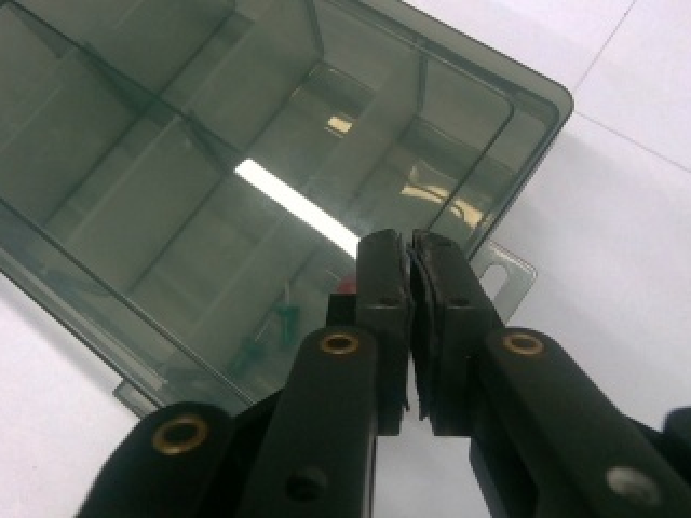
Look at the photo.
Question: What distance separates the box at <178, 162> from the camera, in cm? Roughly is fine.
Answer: About 16 centimetres

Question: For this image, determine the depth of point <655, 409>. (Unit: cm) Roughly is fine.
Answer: About 15 centimetres

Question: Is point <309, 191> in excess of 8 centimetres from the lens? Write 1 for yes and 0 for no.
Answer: 1

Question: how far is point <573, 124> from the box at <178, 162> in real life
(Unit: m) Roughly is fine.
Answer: About 0.15 metres

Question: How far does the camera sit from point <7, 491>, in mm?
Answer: About 167 millimetres

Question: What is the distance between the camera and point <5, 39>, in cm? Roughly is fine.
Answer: About 18 centimetres

